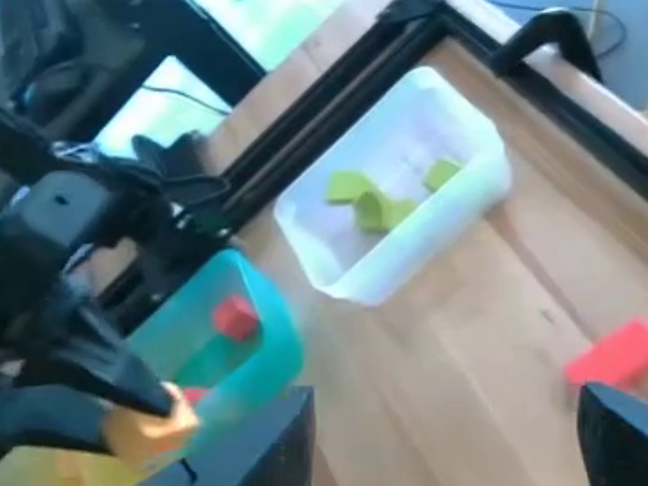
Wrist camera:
How far is the small block at (627,352) laterally from where the fingertips are, in millimetres? 140 millimeters to the right
how far forward along the approach axis is the small block at (627,352) relative to the finger tips
[millimetres] 250 millimeters
